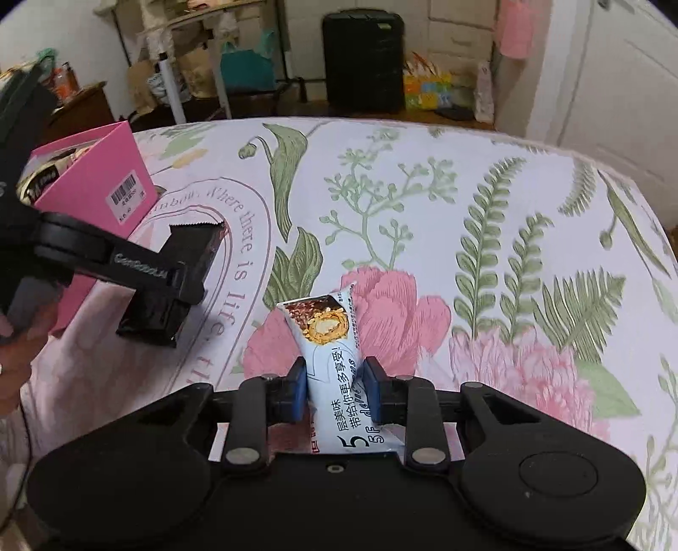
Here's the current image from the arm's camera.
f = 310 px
Estimate how far the point at <320, 316> lies from the point at <248, 239> in the physical scene. [centimetres] Reply in plain English. The point at <320, 316> lies at a distance from the point at <248, 239> of about 13.7 centimeters.
Compute the norm of the vector from the point at <342, 258> to the point at <158, 96>. [centimetres] Reply in plain English. The direct distance between the point at <342, 258> and the point at <158, 96> works out to 170.2 centimeters.
What's the camera depth reading for the point at <383, 68>? [centimetres] Reply in plain English. The distance between the camera and the point at <383, 68> comes out to 112.4 centimeters.
Check the photo: how much farther is the point at <158, 96> than the point at <587, 402>? [centimetres] Reply in plain English. Depth-wise, the point at <158, 96> exceeds the point at <587, 402> by 108.6 centimeters.
Is the point at <322, 175> located more distant from the camera compared to the point at <248, 239>? yes
Depth to the point at <342, 258>, please. [centimetres] Reply in plain English. The point at <342, 258> is at a depth of 22.6 centimeters.
Depth of the point at <320, 316> from the viewer? [centimetres] Reply in plain English. The depth at the point at <320, 316> is 14.1 centimeters.
